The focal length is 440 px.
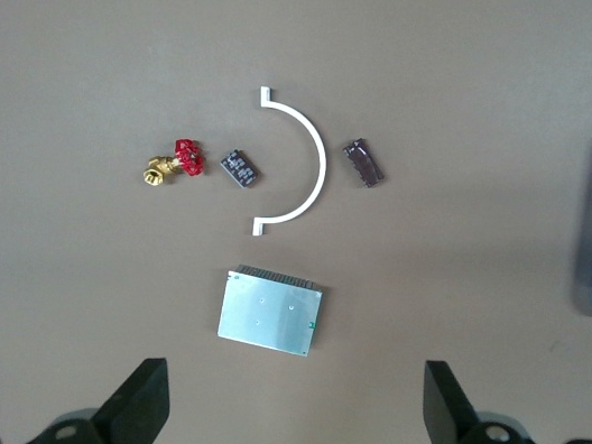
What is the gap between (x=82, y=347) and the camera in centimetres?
68.3

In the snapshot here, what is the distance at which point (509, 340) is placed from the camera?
2.009ft

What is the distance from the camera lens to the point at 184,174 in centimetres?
61.7

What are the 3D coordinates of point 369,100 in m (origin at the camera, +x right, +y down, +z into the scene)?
(0.098, -0.162, 0.572)

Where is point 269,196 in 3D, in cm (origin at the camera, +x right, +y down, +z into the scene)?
(-3.6, -3.5, 61.0)

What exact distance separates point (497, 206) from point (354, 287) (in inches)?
8.95

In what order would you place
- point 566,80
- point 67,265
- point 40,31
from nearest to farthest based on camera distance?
1. point 566,80
2. point 40,31
3. point 67,265

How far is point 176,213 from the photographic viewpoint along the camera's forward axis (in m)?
0.63

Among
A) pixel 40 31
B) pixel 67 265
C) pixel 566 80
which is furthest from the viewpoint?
pixel 67 265

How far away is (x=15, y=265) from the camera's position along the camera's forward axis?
0.67 m

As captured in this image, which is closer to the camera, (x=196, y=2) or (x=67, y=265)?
(x=196, y=2)

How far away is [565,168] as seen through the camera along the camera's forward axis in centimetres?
56.1

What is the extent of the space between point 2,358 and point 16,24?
0.49 m

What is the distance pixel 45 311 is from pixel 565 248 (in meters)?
0.77

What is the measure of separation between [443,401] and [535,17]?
1.898 feet

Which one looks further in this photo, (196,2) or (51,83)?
(51,83)

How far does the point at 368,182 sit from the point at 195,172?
0.750 ft

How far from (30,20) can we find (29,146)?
0.17 metres

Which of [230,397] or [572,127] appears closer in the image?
[572,127]

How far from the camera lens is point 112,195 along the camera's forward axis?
2.079 ft

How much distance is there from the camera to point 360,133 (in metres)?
0.58

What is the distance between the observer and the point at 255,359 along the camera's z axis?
65.8 cm

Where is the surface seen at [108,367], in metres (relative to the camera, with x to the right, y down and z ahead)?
(-0.288, 0.223, 0.685)
